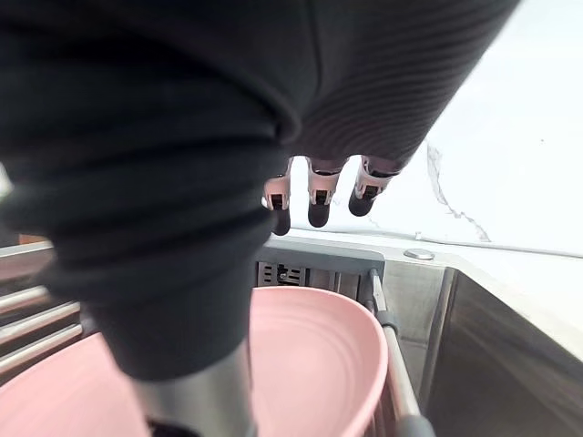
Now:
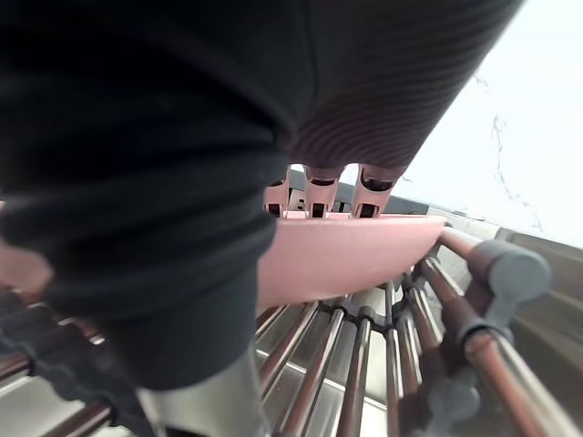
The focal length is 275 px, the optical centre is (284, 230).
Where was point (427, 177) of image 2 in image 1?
[380, 211]
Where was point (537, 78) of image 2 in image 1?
[458, 110]
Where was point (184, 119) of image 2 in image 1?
on the gripper
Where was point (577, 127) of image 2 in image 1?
[503, 146]
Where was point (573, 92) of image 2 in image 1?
[492, 116]
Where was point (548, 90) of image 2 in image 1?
[470, 118]
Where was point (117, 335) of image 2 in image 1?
on the gripper
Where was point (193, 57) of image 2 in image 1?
on the gripper
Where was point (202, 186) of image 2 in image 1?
on the gripper
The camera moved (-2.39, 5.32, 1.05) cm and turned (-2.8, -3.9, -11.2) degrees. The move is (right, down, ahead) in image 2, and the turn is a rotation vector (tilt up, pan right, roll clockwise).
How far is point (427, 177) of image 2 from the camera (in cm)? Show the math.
Match in image 1: (380, 211)
Lens distortion: small
With the camera's turn undone = (380, 211) rotated by (2.8, 3.9, 11.2) degrees = (405, 218)
Shift in y = 218 − 177 = 41 px
Pixels from centre = 218 − 230 = -12 px
Depth = (focal length × move down − pixels from centre × move ahead) / shift = (275 × 5.32 − (-12) × 1.05) / 41 = (1463 − (-12.6)) / 41 = 1475.6 / 41 = 36.0 cm
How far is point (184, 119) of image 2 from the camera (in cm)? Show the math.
Match in image 1: it moves with the camera, so can't triangulate
Estimated depth ≈ 4.3 cm
